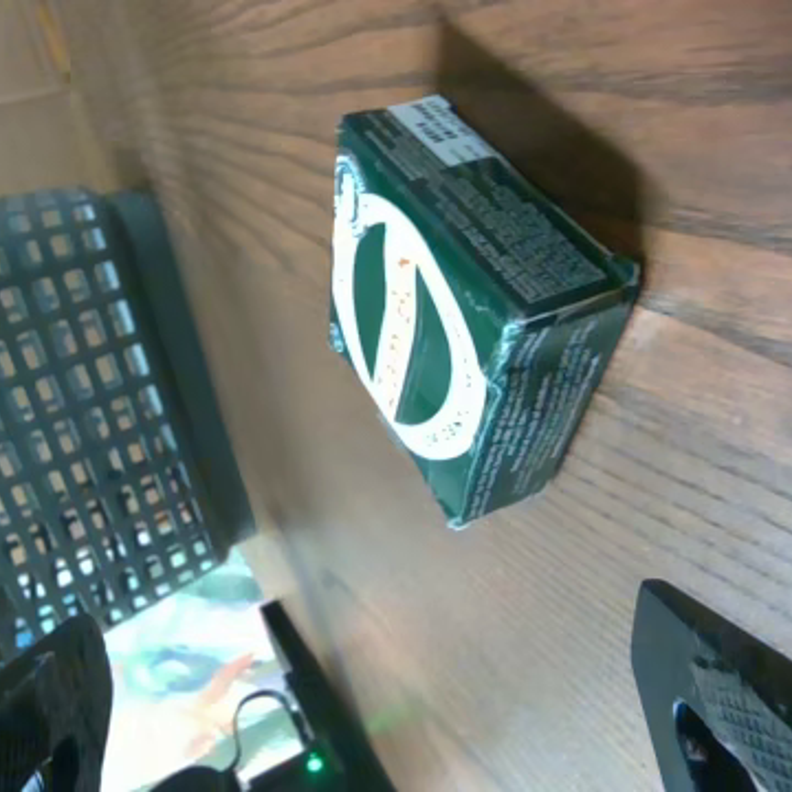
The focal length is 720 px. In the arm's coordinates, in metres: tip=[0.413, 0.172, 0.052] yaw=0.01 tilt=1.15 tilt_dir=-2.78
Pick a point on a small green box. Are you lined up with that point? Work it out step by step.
Small green box: at (480, 293)
Going straight down, the gripper lands at: (702, 494)
Error right in the image ≈ -0.033 m
Error up in the image ≈ 0.026 m
Image right, in the arm's axes = (cos(yaw), sin(yaw)) = (cos(0.01), sin(0.01)) = (1.000, 0.010)
Image up, in the arm's axes = (-sin(yaw), cos(yaw)) = (-0.010, 1.000)
Move = error right * image right + error up * image up = -0.033 * (1.000, 0.010) + 0.026 * (-0.010, 1.000) = (-0.033, 0.026) m
Goal = tip + move = (0.413, 0.172) + (-0.033, 0.026) = (0.380, 0.198) m
Length of the move = sqrt((-0.033)^2 + 0.026^2) = 0.042 m
Lined up (within 0.02 m)? 0.042 >= 0.02, so no
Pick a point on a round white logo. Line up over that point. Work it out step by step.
Round white logo: at (436, 438)
Going straight down, the gripper lands at: (702, 494)
Error right in the image ≈ -0.039 m
Error up in the image ≈ -0.014 m, after correcting for the viewing angle (in raw pixels, the point is above the landing spot)
Image right, in the arm's axes = (cos(yaw), sin(yaw)) = (cos(0.01), sin(0.01)) = (1.000, 0.010)
Image up, in the arm's axes = (-sin(yaw), cos(yaw)) = (-0.010, 1.000)
Move = error right * image right + error up * image up = -0.039 * (1.000, 0.010) + (-0.014) * (-0.010, 1.000) = (-0.039, -0.014) m
Goal = tip + move = (0.413, 0.172) + (-0.039, -0.014) = (0.374, 0.158) m
Length of the move = sqrt((-0.039)^2 + (-0.014)^2) = 0.041 m
Lined up to begin with (within 0.02 m)? 0.041 >= 0.02, so no
